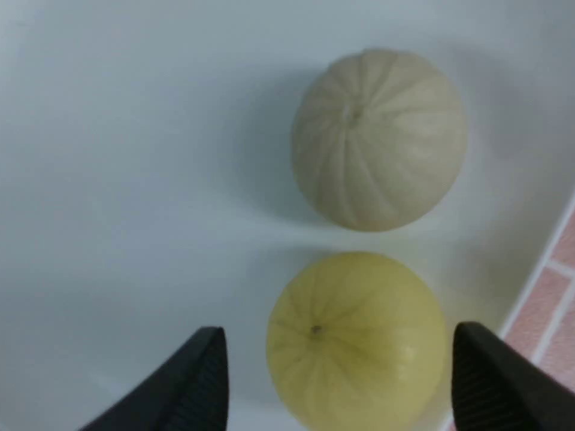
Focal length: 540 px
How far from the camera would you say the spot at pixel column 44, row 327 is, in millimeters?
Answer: About 228 mm.
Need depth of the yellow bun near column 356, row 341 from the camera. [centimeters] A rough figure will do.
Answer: About 15 cm.
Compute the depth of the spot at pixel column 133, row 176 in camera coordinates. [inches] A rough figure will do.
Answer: About 9 in.
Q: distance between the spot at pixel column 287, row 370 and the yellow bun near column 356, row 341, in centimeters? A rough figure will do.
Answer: About 2 cm.
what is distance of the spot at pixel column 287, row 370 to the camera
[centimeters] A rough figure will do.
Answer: About 15 cm.
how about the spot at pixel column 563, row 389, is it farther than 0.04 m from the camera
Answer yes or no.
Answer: Yes.
